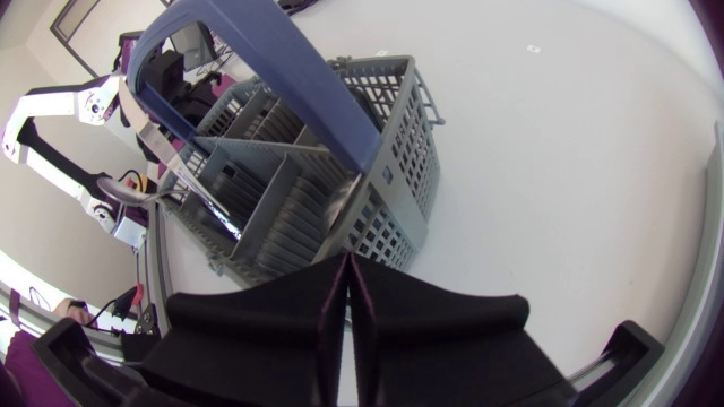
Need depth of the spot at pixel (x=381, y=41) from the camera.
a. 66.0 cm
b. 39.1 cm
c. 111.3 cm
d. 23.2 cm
b
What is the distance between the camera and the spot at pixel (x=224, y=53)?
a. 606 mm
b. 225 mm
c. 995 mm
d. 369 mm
c
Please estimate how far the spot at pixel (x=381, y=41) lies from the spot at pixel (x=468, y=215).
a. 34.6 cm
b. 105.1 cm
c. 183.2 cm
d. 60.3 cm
a
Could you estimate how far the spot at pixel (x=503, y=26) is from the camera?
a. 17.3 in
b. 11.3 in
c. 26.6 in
b
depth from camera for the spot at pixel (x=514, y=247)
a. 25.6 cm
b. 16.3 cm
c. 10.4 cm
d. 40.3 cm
b
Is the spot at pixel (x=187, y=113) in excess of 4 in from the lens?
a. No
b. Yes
b
